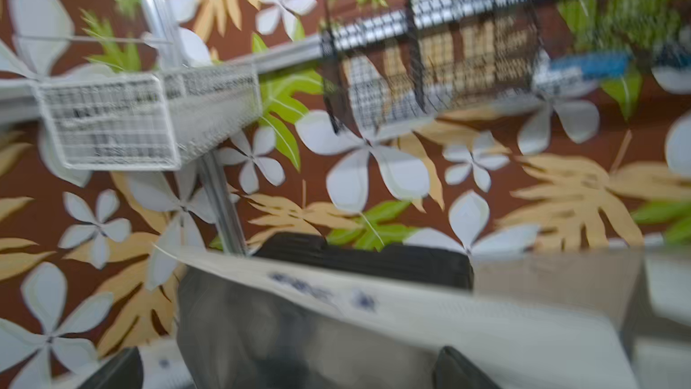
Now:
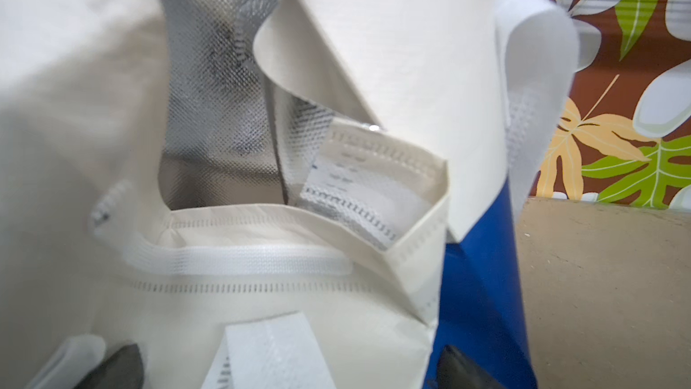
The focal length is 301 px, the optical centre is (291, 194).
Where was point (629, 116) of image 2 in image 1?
[661, 161]
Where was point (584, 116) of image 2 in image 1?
[611, 170]
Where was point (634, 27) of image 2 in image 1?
[627, 95]
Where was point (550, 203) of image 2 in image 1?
[599, 258]
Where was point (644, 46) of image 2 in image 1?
[646, 104]
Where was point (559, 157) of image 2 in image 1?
[600, 210]
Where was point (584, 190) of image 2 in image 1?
[643, 233]
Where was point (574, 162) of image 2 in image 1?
[619, 212]
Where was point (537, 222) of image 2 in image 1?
[582, 284]
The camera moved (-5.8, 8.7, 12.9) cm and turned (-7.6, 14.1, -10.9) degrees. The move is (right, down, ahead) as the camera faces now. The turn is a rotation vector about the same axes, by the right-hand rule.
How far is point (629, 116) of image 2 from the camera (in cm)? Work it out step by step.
Same point in image 1: (661, 161)
Lens distortion: small
With the camera's turn undone = (661, 161) rotated by (7.6, -14.1, 10.9) degrees = (521, 182)
Disparity in x = 521 - 629 = -108 px
Pixels from centre = 521 - 291 = 230 px
Depth = (focal length * move right - pixels from centre * move ahead) / disparity = (301 * (-5.8) - 230 * 12.9) / (-108) = (-1745.8 - 2967) / (-108) = -4712.8 / (-108) = 43.6 cm
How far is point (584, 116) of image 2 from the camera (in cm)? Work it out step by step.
Same point in image 1: (611, 170)
Lens distortion: small
With the camera's turn undone = (611, 170) rotated by (7.6, -14.1, 10.9) degrees = (488, 182)
Disparity in x = 488 - 584 = -96 px
Pixels from centre = 488 - 291 = 197 px
Depth = (focal length * move right - pixels from centre * move ahead) / disparity = (301 * (-5.8) - 197 * 12.9) / (-96) = (-1745.8 - 2541.3) / (-96) = -4287.1 / (-96) = 44.7 cm
